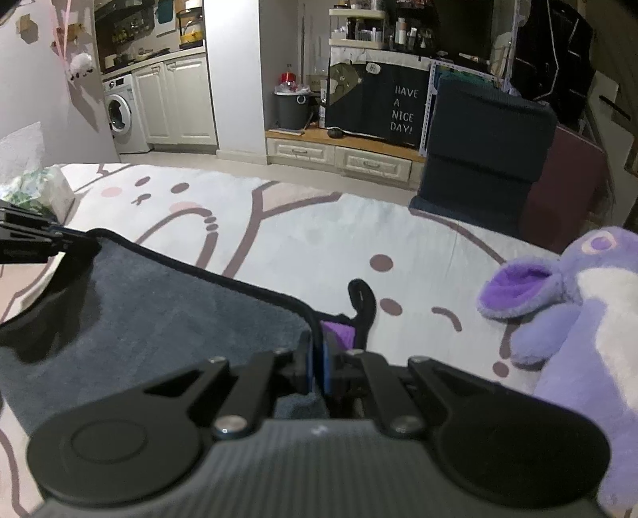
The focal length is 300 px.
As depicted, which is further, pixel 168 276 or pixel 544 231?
pixel 544 231

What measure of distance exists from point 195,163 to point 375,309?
2333mm

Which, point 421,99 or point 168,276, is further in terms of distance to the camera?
point 421,99

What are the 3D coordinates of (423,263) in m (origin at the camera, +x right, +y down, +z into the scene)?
(0.091, -0.006, 0.247)

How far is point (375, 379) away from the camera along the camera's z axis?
7.8cm

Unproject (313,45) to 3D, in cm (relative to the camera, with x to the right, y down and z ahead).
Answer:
(-3.9, -166.1, 172.2)

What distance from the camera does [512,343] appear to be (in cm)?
17.3

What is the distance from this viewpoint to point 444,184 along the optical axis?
0.853m

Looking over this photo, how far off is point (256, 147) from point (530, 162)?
178.1 centimetres

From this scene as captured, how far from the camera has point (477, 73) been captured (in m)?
1.174

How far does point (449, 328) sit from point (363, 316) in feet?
0.212

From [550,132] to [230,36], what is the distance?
73.25 inches

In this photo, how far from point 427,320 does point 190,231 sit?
0.232 m

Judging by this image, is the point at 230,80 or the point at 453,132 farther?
the point at 230,80

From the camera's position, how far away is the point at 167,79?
5.783ft

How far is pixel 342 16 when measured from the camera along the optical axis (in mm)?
1268

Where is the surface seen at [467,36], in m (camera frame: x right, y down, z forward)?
(0.949, -1.500, 1.272)

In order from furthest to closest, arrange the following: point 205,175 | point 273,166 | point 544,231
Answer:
point 273,166 → point 544,231 → point 205,175

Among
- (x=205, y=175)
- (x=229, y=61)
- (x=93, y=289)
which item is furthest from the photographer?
(x=229, y=61)

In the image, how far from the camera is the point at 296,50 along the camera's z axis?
1.759 m

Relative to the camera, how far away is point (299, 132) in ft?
6.070

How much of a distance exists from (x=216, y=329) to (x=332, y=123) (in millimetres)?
1886

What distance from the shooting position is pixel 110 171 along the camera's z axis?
403 mm
